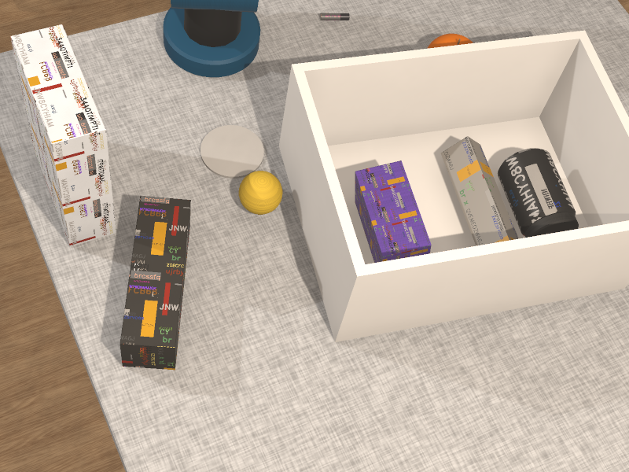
Query: Tell me the distance from the viewpoint to the ball near <260, 192>. I need it in m.
Result: 1.24 m
Query: The battery near <334, 16> is how far from the camera (m)?
Result: 1.46 m
Query: Camera distance of the box near <478, 193> (m)?
Result: 1.28 m
Query: Any idea how far the battery near <334, 16> is from the ball near <260, 192> (m)?
Result: 0.37 m
